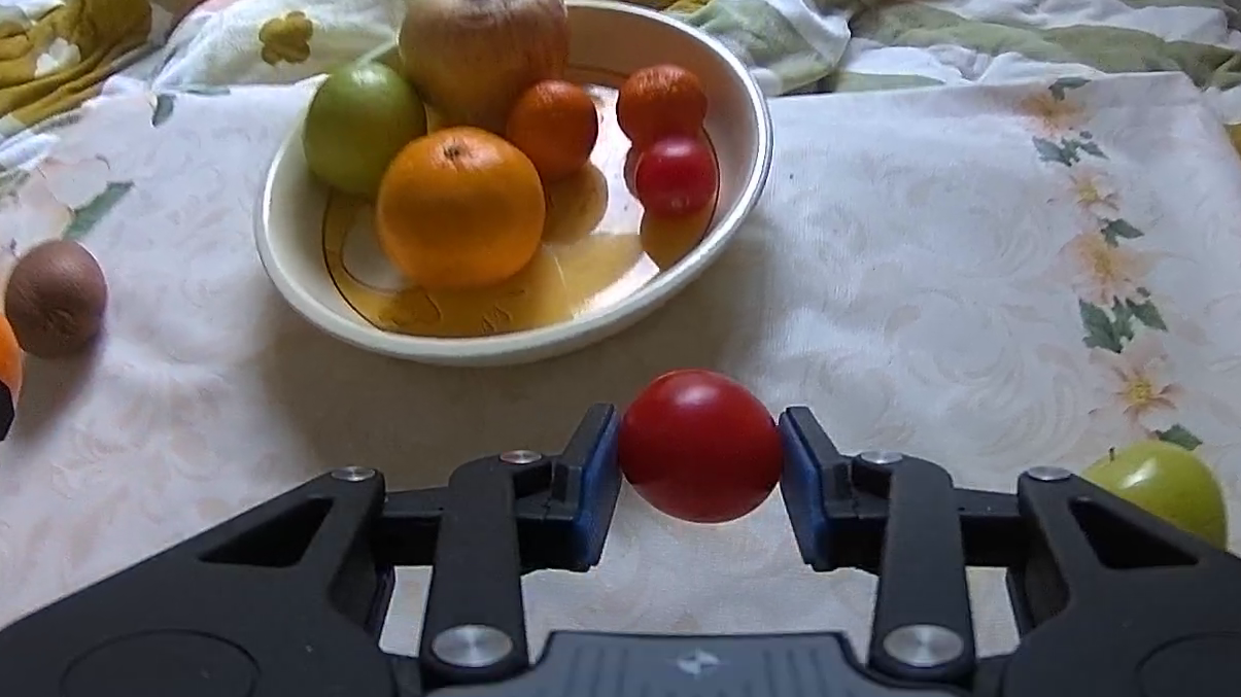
Is the red fruit at (697, 447) over 70 mm wide?
No
From what you can see on screen, is the red fruit at (697, 447) up or down from the kiwi at (57, 284)?
down
The kiwi at (57, 284) is where the red fruit at (697, 447) needs to go. Does it have to move closer to the camera or farther from the camera?
farther
If the robot picked up the red fruit at (697, 447) and carried it to the bowl at (612, 38), would that object end up farther from the camera or closer to it than where it started?
farther
To reach the kiwi at (57, 284), which way would the bowl at (612, 38) need to slide across the image, right or left?
left
The kiwi at (57, 284) is where the red fruit at (697, 447) has to end up. Which way does it move, left or right?
left
in this photo, which way does the green apple at (1167, 480) have to slide to end up at the red fruit at (697, 447): right or left?
left
